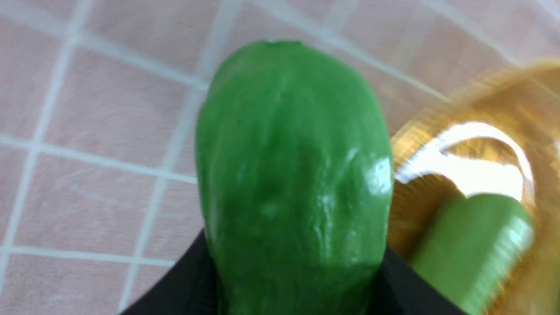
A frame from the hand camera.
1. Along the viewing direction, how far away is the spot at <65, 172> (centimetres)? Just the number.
15
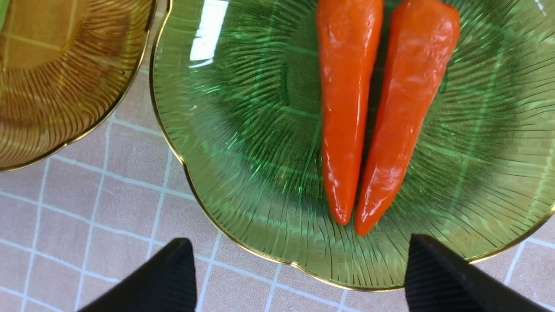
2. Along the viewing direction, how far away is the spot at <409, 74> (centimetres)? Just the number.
22
